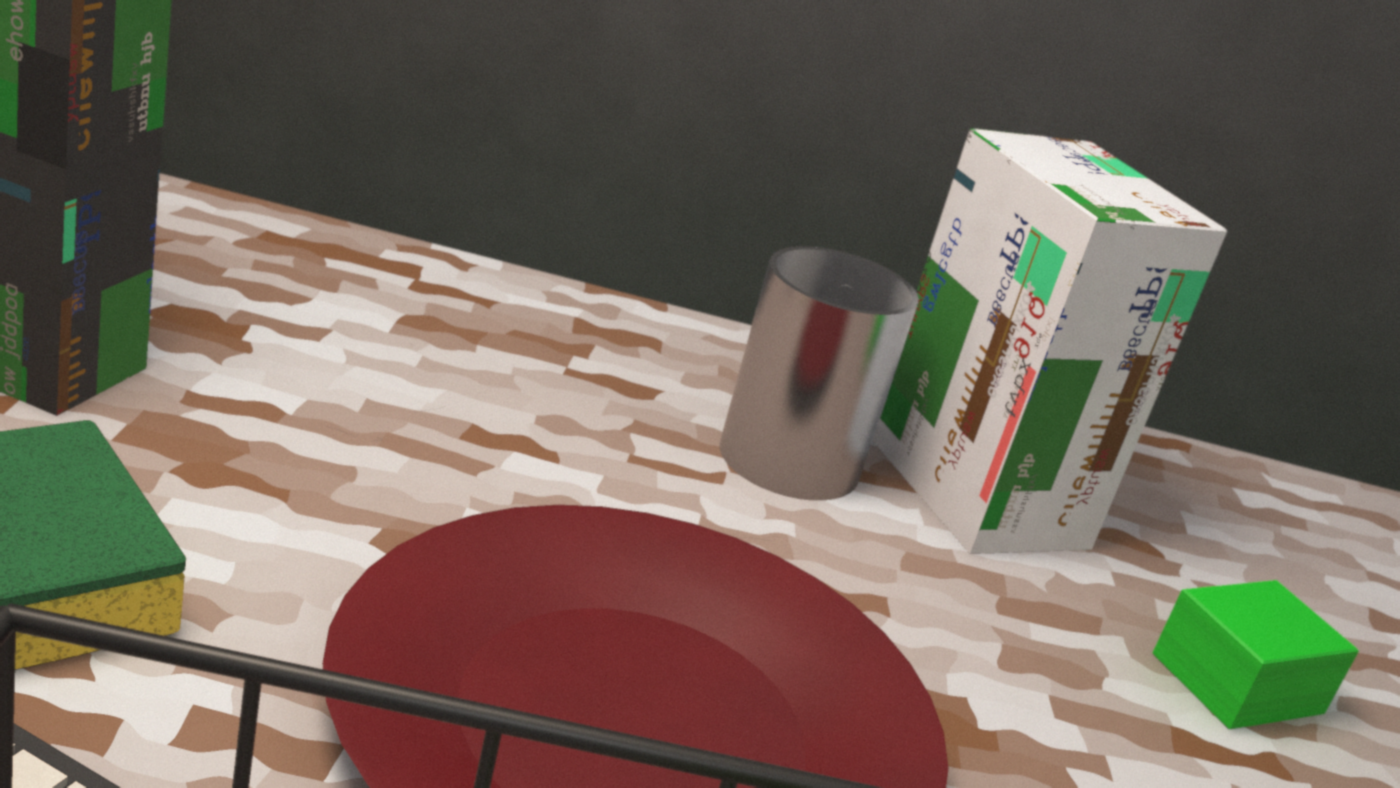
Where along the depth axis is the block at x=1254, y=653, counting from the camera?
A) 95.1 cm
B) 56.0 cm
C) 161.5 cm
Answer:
B)
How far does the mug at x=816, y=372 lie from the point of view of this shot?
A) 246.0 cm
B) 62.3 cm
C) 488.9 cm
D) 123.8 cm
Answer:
B)
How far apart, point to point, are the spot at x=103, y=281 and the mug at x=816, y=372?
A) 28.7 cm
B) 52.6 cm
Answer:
A)
